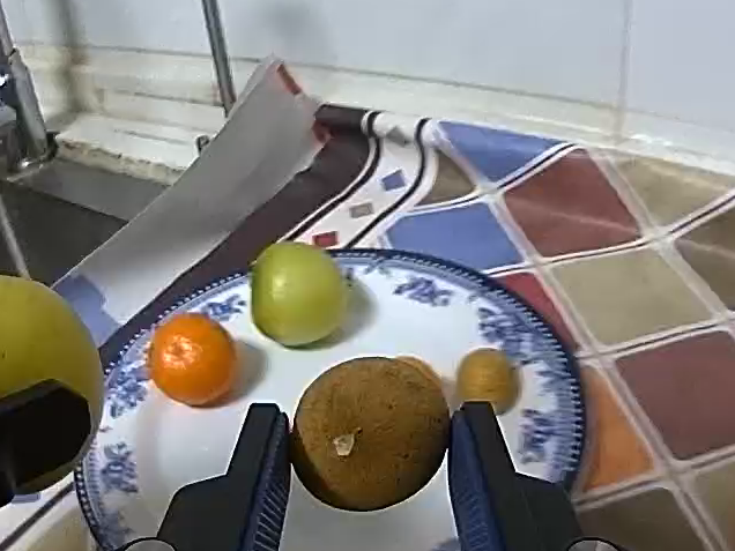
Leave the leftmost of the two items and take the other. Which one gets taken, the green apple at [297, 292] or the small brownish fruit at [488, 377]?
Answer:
the small brownish fruit
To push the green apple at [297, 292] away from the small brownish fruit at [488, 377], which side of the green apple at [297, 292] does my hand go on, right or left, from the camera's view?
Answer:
right
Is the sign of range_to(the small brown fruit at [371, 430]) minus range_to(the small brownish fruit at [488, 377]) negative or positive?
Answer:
negative
